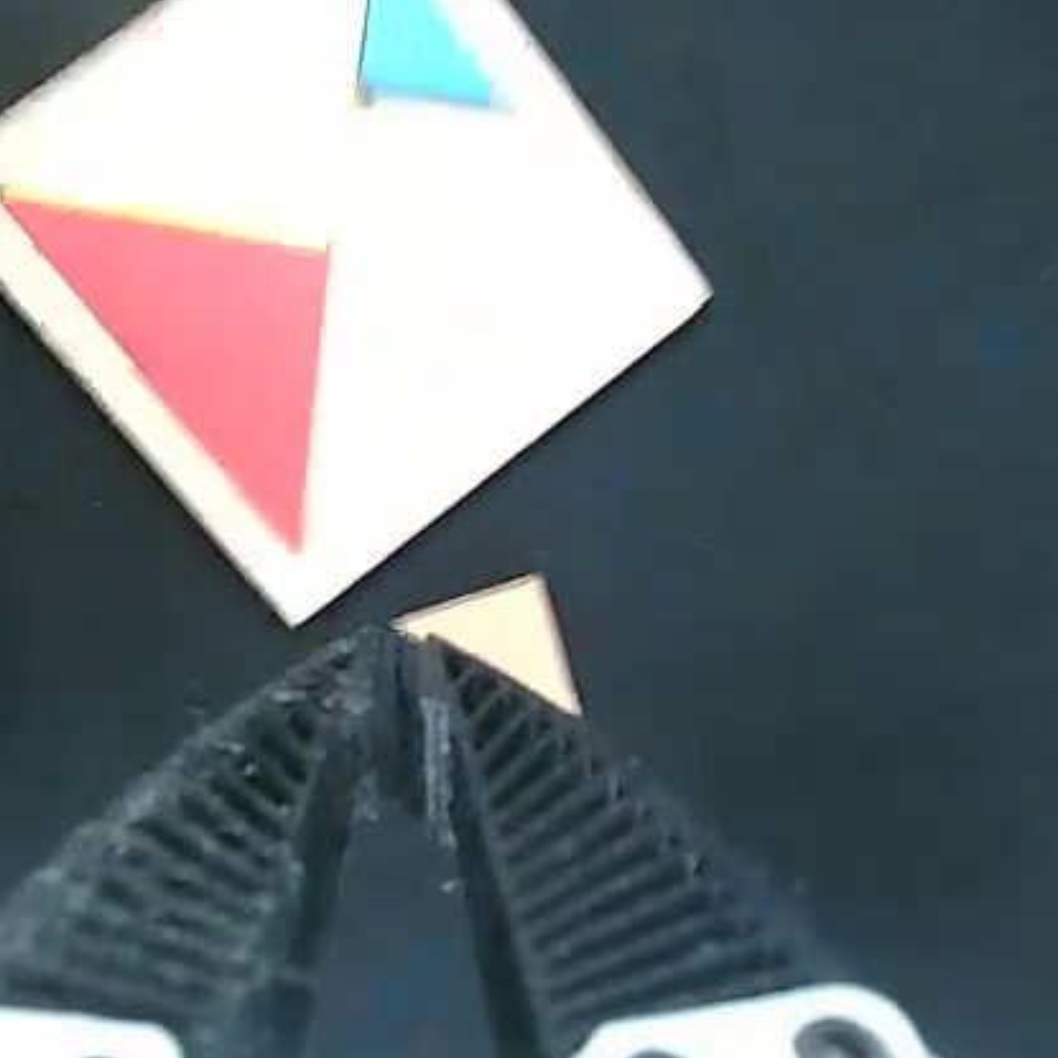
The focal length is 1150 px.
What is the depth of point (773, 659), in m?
0.288
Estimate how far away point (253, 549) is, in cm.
25.5
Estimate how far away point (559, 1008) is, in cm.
8.2
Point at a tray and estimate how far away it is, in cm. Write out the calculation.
Pixel: (490, 253)
Edges: (147, 11), (504, 464)
Span in pixels = √((504 − 147)² + (464 − 11)²) = 577 px
Real span ≈ 12.2 cm
Distance = focal length × real span ÷ span in pixels = 1150 × 12.2 ÷ 577 = 24.3 cm
